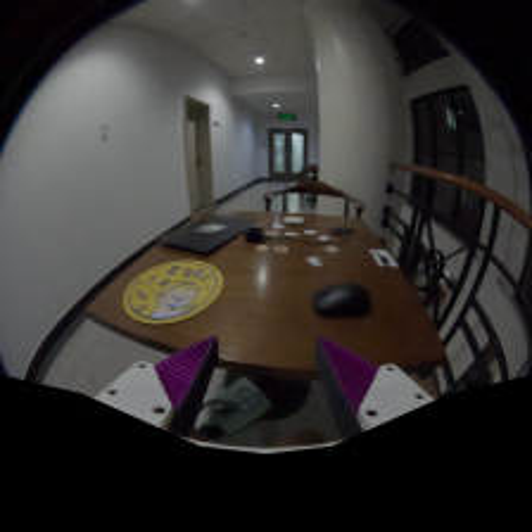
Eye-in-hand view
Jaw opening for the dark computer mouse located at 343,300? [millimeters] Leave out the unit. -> 57
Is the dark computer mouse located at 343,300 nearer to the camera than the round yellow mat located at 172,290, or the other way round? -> dark computer mouse
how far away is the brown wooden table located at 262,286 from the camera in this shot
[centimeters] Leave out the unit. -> 41.0
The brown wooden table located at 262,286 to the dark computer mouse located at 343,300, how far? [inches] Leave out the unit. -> 6.3
